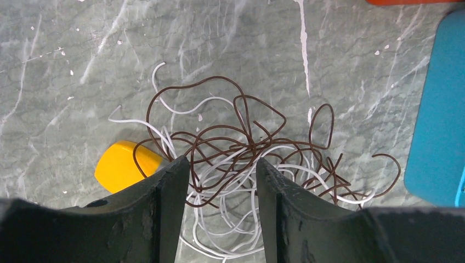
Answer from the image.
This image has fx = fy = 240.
- side shift to align with the blue tray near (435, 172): Right: 7.4in.
- forward distance from the jaw tips along the tool axis to the blue tray: 1.1in.
